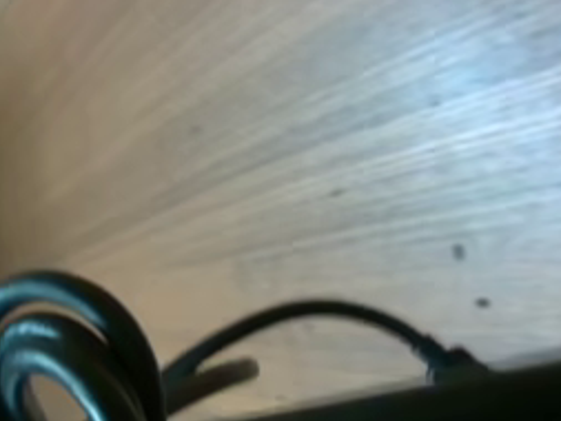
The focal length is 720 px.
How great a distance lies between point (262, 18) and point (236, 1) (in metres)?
0.025

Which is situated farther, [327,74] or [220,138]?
[220,138]

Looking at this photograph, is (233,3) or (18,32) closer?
(233,3)

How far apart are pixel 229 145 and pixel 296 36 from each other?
83 millimetres

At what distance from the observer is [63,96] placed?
2.012 feet

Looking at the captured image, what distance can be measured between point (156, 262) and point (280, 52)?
20.8cm

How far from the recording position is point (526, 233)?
277 mm

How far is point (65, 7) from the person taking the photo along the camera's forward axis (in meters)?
0.578

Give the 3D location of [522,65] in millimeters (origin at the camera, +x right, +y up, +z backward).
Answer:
(80, 49, -269)

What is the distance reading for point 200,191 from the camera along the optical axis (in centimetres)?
45.1

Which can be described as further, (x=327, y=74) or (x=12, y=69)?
(x=12, y=69)

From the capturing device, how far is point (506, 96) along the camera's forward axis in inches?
10.89

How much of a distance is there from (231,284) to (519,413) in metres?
0.377

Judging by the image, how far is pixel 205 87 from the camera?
16.98 inches

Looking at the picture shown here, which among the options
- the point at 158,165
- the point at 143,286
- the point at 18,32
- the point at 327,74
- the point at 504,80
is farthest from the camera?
the point at 18,32

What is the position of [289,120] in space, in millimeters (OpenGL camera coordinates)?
(3, 45, -373)

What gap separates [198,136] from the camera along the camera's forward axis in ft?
1.456

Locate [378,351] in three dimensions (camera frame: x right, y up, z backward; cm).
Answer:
(4.4, -6.6, -34.5)

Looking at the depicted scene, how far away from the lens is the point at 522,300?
0.283 metres

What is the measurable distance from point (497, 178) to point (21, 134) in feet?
1.853

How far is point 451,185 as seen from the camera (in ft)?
0.987

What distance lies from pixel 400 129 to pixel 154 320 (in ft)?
0.928

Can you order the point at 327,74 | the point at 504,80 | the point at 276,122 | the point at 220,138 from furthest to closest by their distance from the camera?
the point at 220,138 > the point at 276,122 > the point at 327,74 > the point at 504,80
